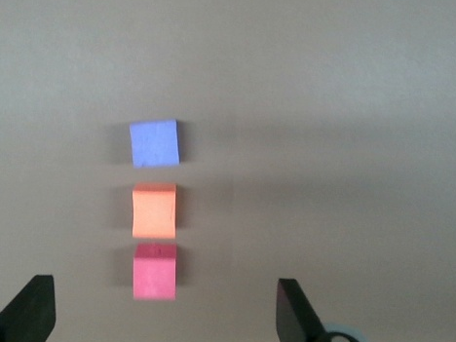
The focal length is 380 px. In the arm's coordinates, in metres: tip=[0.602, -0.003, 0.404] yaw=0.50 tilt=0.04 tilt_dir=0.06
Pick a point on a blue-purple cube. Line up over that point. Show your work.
Blue-purple cube: pixel (155, 137)
Where the gripper would land: (173, 170)
Error right in the image ≈ -0.022 m
Error up in the image ≈ 0.053 m
Image right, in the arm's axes = (cos(yaw), sin(yaw)) = (cos(0.50), sin(0.50)) = (0.878, 0.479)
Image up, in the arm's axes = (-sin(yaw), cos(yaw)) = (-0.479, 0.878)
Move = error right × image right + error up × image up = -0.022 × (0.878, 0.479) + 0.053 × (-0.479, 0.878) = (-0.045, 0.036) m
Goal = tip + move = (0.602, -0.003) + (-0.045, 0.036) = (0.557, 0.033) m
Distance to move = √((-0.045)² + 0.036²) = 0.058 m
Lined up already (within 0.02 m)? 0.058 ≥ 0.02, so no
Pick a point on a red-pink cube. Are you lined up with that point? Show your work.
Red-pink cube: pixel (155, 259)
Where the gripper would land: (173, 170)
Error right in the image ≈ -0.028 m
Error up in the image ≈ -0.120 m
Image right, in the arm's axes = (cos(yaw), sin(yaw)) = (cos(0.50), sin(0.50)) = (0.878, 0.479)
Image up, in the arm's axes = (-sin(yaw), cos(yaw)) = (-0.479, 0.878)
Move = error right × image right + error up × image up = -0.028 × (0.878, 0.479) + (-0.120) × (-0.479, 0.878) = (0.033, -0.119) m
Goal = tip + move = (0.602, -0.003) + (0.033, -0.119) = (0.635, -0.122) m
Distance to move = √(0.033² + (-0.119)²) = 0.123 m
Lined up (within 0.02 m)? 0.123 ≥ 0.02, so no
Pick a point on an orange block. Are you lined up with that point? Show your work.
Orange block: pixel (153, 199)
Where the gripper would land: (173, 170)
Error right in the image ≈ -0.028 m
Error up in the image ≈ -0.033 m
Image right, in the arm's axes = (cos(yaw), sin(yaw)) = (cos(0.50), sin(0.50)) = (0.878, 0.479)
Image up, in the arm's axes = (-sin(yaw), cos(yaw)) = (-0.479, 0.878)
Move = error right × image right + error up × image up = -0.028 × (0.878, 0.479) + (-0.033) × (-0.479, 0.878) = (-0.009, -0.042) m
Goal = tip + move = (0.602, -0.003) + (-0.009, -0.042) = (0.593, -0.045) m
Distance to move = √((-0.009)² + (-0.042)²) = 0.043 m
Lined up (within 0.02 m)? 0.043 ≥ 0.02, so no
